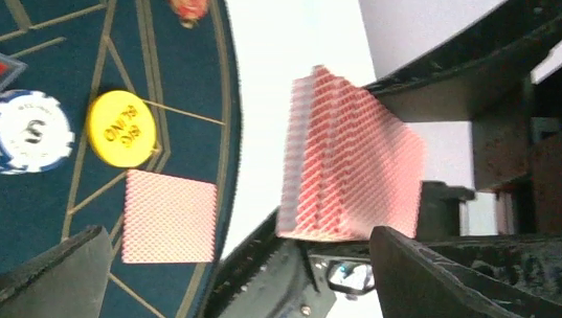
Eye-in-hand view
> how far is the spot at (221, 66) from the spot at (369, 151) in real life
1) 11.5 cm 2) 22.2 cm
2
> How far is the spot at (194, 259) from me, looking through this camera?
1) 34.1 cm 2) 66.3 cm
1
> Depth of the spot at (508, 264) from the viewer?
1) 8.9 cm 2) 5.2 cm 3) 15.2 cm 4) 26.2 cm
3
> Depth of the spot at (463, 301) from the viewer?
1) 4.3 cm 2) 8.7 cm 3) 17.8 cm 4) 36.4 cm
2
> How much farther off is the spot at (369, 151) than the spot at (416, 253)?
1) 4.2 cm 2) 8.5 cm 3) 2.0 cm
2
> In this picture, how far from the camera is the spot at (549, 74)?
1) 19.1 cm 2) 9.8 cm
1
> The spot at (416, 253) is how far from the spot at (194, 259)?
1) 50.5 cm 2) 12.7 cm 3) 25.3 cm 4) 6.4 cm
3
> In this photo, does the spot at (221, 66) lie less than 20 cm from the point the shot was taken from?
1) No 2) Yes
1
